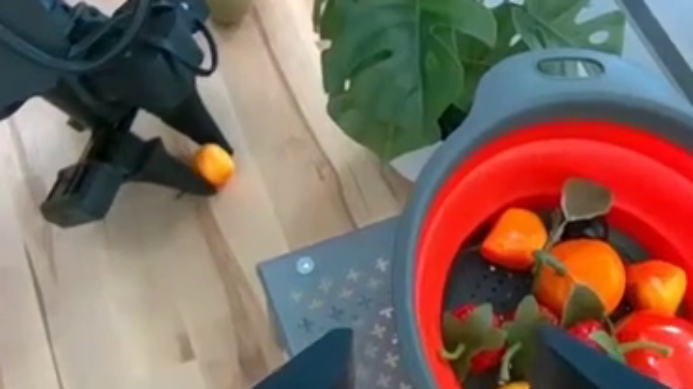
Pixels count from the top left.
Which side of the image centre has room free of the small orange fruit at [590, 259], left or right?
Left
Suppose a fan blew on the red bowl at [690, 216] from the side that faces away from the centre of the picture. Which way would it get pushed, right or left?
Left
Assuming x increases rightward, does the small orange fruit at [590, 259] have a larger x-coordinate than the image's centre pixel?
Yes
